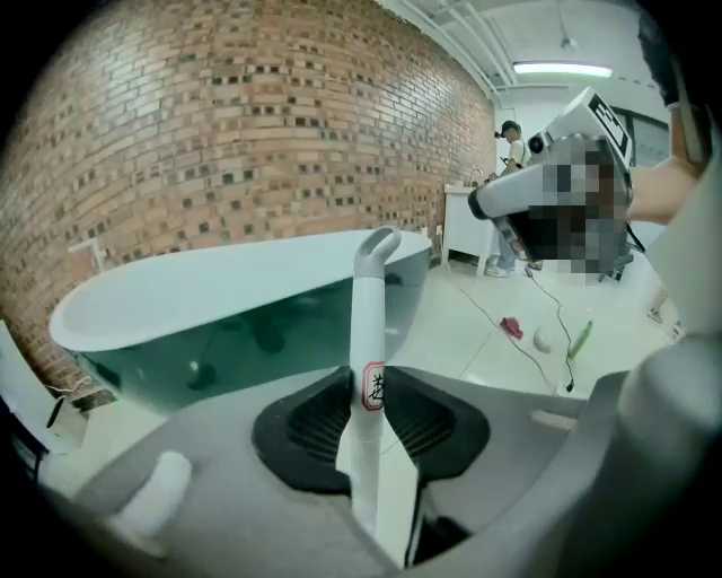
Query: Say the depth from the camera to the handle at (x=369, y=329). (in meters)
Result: 0.099
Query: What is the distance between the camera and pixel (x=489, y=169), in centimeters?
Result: 191.4
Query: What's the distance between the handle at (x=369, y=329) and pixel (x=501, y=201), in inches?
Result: 4.8
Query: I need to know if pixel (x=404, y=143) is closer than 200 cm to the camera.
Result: Yes.
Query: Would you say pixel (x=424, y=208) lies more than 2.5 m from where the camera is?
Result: No.
